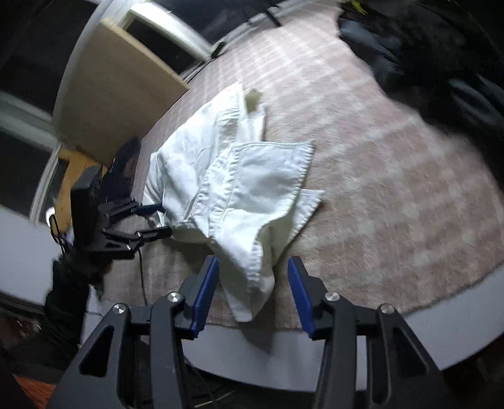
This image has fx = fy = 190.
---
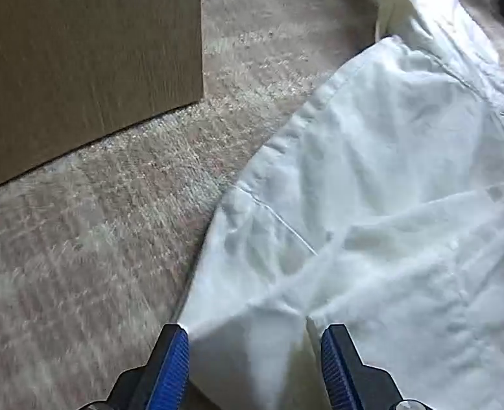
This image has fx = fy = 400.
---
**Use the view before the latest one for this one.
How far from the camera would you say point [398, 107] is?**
120mm

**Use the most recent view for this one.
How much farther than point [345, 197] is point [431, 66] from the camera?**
29mm

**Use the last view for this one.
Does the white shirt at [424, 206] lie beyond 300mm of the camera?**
no

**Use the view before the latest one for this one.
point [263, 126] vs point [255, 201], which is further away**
point [263, 126]

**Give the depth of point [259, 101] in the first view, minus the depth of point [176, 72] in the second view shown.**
50mm

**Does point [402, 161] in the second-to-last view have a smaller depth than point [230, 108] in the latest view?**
yes

